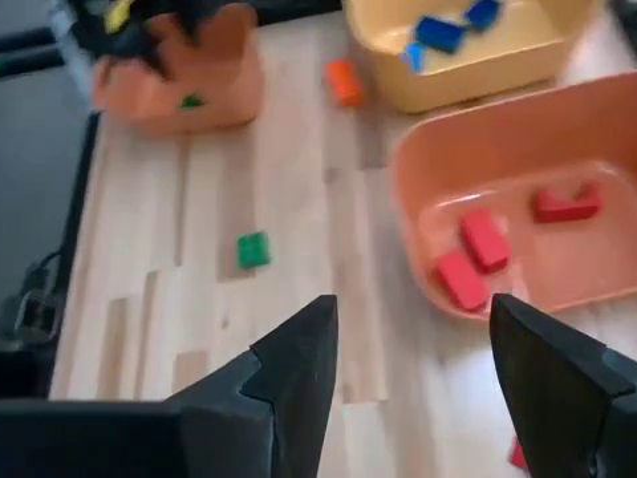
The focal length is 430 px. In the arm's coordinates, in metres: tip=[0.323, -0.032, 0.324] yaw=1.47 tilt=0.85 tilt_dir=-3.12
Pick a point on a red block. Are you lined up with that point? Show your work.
Red block: pixel (459, 276)
Spot straight below the gripper: (426, 425)
Offset right in the picture ~ 0.041 m
Offset up in the picture ~ 0.131 m
Picture right, in the arm's axes = (cos(yaw), sin(yaw)) = (cos(1.47), sin(1.47)) = (0.101, 0.995)
Picture up, in the arm's axes = (-sin(yaw), cos(yaw)) = (-0.995, 0.101)
Move = offset right * picture right + offset up * picture up = 0.041 * (0.101, 0.995) + 0.131 * (-0.995, 0.101) = (-0.126, 0.054) m
Target = tip + move = (0.323, -0.032) + (-0.126, 0.054) = (0.197, 0.022) m
Length of the move = sqrt((-0.126)**2 + 0.054**2) = 0.137 m
Lined up (within 0.02 m)? 0.137 >= 0.02, so no
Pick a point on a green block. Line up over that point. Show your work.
Green block: pixel (252, 244)
Spot straight below the gripper: (426, 425)
Offset right in the picture ~ -0.180 m
Offset up in the picture ~ 0.185 m
Picture right, in the arm's axes = (cos(yaw), sin(yaw)) = (cos(1.47), sin(1.47)) = (0.101, 0.995)
Picture up, in the arm's axes = (-sin(yaw), cos(yaw)) = (-0.995, 0.101)
Move = offset right * picture right + offset up * picture up = -0.180 * (0.101, 0.995) + 0.185 * (-0.995, 0.101) = (-0.202, -0.160) m
Target = tip + move = (0.323, -0.032) + (-0.202, -0.160) = (0.121, -0.192) m
Length of the move = sqrt((-0.202)**2 + (-0.160)**2) = 0.258 m
Already lined up (within 0.02 m)? 0.258 >= 0.02, so no
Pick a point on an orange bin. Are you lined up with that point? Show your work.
Orange bin: pixel (627, 133)
Spot straight below the gripper: (426, 425)
Offset right in the picture ~ 0.220 m
Offset up in the picture ~ 0.264 m
Picture right, in the arm's axes = (cos(yaw), sin(yaw)) = (cos(1.47), sin(1.47)) = (0.101, 0.995)
Picture up, in the arm's axes = (-sin(yaw), cos(yaw)) = (-0.995, 0.101)
Move = offset right * picture right + offset up * picture up = 0.220 * (0.101, 0.995) + 0.264 * (-0.995, 0.101) = (-0.240, 0.246) m
Target = tip + move = (0.323, -0.032) + (-0.240, 0.246) = (0.083, 0.214) m
Length of the move = sqrt((-0.240)**2 + 0.246**2) = 0.344 m
Lined up (within 0.02 m)? 0.344 >= 0.02, so no
